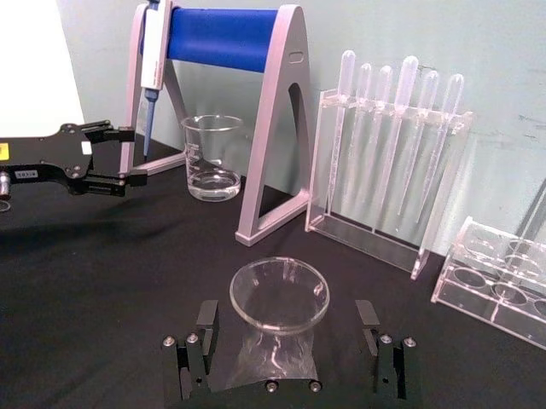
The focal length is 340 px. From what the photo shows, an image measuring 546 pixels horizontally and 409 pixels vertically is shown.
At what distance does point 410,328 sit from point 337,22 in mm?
365

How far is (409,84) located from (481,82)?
78mm

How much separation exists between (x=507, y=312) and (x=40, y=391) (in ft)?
1.377

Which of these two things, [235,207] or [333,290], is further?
[235,207]

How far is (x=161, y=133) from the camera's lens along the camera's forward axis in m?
0.755

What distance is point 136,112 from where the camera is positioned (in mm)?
550

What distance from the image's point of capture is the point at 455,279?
1.209 ft

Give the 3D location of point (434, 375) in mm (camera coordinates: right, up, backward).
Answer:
(138, -145, -281)

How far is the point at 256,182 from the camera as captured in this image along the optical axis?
409mm

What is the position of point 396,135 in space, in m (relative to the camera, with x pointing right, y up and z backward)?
(0.151, 0.085, -0.405)

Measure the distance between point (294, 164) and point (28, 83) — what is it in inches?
31.64

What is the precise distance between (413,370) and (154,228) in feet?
1.286

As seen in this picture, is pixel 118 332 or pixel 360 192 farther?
pixel 360 192

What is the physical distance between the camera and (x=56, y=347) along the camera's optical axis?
0.288 meters

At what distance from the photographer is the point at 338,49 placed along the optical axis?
42.9 centimetres

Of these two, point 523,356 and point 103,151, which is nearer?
point 523,356

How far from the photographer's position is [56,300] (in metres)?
0.336

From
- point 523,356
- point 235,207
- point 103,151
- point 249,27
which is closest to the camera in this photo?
point 523,356

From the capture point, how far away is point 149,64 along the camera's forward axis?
0.472 metres

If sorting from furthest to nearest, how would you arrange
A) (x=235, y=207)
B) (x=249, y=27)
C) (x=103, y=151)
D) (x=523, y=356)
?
(x=103, y=151)
(x=235, y=207)
(x=249, y=27)
(x=523, y=356)

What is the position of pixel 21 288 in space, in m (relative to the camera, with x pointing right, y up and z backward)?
(-0.261, -0.088, -0.348)

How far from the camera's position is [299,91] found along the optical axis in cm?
41.3

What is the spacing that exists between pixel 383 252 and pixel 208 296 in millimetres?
222
